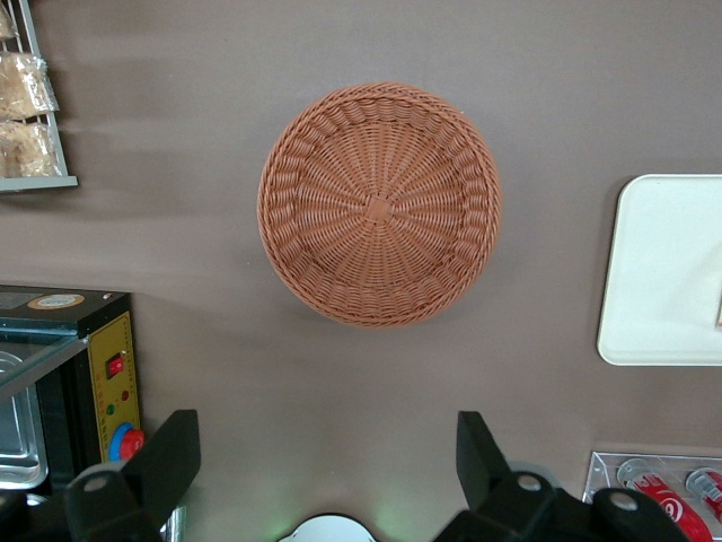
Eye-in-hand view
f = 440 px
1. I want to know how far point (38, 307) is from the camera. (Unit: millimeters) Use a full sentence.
Looking through the camera, point (38, 307) is about 542 mm away.
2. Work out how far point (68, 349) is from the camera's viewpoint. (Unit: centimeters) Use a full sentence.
Point (68, 349) is at a depth of 49.0 cm.
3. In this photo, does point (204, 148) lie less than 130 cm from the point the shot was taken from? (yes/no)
Yes
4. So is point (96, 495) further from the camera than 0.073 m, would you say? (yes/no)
Yes
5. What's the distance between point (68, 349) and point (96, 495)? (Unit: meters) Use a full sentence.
As the crow flies, point (68, 349) to point (96, 495) is 0.477 m.
